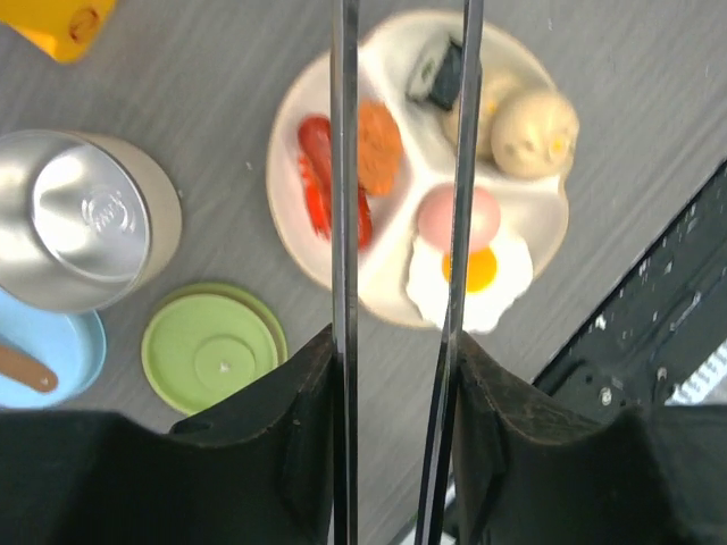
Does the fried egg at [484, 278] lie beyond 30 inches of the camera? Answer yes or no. No.
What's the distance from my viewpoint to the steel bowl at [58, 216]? Around 14.8 inches.
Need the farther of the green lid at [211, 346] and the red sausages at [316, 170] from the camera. The green lid.
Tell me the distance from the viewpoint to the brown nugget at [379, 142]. Around 12.0 inches.
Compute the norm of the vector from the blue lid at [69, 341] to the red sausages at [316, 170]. Around 9.0 inches.
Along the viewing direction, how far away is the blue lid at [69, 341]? Around 15.1 inches.
